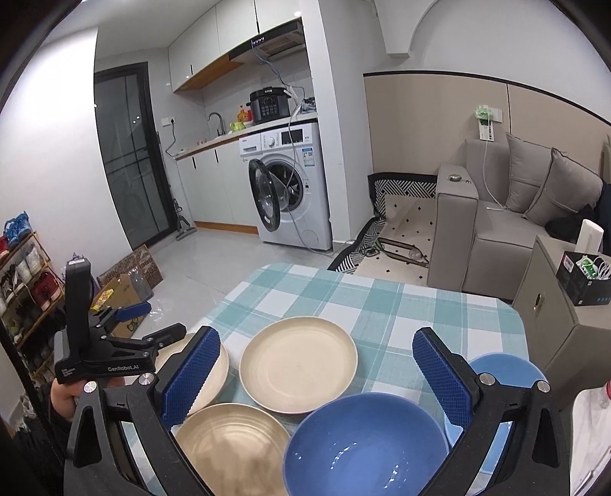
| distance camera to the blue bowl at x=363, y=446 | 23 cm |
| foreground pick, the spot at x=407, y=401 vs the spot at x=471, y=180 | the spot at x=407, y=401 |
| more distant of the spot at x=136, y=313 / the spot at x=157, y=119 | the spot at x=157, y=119 |
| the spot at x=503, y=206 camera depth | 105 cm |
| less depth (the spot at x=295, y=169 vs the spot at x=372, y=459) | the spot at x=372, y=459 |
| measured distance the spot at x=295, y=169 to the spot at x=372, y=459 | 140 cm |
